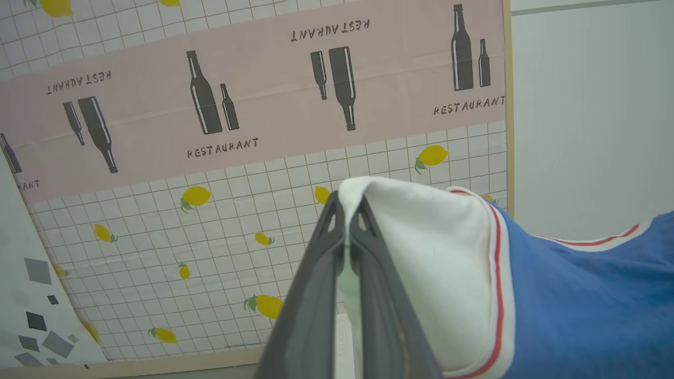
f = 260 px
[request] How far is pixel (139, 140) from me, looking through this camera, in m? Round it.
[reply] About 0.60 m.
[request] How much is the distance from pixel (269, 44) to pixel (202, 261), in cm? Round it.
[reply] About 57 cm.
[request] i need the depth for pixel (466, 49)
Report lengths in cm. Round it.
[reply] Roughly 57 cm from the viewpoint.
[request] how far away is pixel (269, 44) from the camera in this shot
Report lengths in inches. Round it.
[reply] Roughly 22 in.
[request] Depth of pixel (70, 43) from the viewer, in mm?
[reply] Roughly 536 mm from the viewpoint.
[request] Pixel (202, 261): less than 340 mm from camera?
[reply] nope
